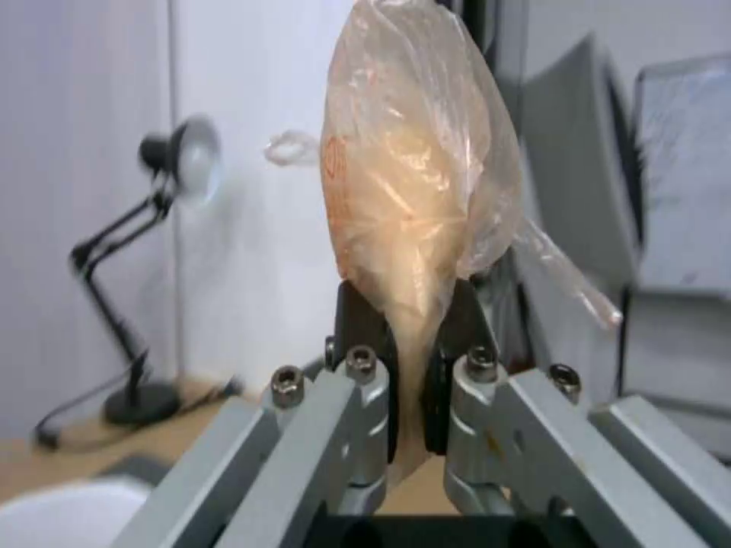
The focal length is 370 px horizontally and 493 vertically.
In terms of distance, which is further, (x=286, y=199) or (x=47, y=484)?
(x=286, y=199)

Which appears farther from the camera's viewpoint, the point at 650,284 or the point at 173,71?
the point at 650,284

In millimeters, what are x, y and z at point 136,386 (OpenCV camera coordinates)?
(-481, 180, 760)

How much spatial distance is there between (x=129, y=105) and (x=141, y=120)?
0.165 feet

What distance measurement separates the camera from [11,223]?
1.003 m

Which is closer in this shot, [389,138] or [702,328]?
[389,138]

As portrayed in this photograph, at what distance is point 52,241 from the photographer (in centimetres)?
102.7

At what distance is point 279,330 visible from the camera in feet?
2.700

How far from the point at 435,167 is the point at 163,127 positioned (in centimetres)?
94.0

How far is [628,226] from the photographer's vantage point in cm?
134.9

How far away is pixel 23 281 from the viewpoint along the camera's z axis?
3.407ft

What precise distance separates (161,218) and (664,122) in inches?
102.93

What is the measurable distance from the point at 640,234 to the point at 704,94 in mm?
1183

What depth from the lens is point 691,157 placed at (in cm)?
208.9

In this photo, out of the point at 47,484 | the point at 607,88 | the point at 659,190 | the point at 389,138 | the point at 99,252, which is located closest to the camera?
the point at 389,138

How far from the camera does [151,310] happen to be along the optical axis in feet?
3.018

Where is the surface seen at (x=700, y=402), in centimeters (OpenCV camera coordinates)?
(209.8, 61.9, 229.2)

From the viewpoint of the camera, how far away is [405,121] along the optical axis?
0.399 ft

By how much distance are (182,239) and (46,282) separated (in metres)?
0.478

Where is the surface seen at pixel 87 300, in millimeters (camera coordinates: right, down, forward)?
(-770, 60, 1002)

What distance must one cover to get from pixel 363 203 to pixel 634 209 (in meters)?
1.675

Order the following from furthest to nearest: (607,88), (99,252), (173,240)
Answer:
(607,88)
(173,240)
(99,252)

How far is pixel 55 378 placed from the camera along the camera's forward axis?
1.023 m
